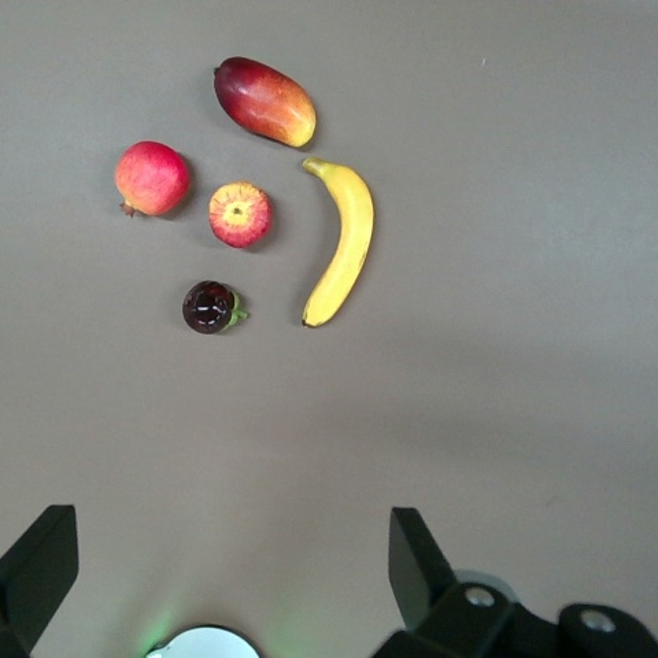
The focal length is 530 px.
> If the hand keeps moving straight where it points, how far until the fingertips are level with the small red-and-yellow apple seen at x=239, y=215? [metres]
0.419 metres
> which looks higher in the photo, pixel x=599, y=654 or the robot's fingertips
the robot's fingertips
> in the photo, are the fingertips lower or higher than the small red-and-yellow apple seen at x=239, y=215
lower
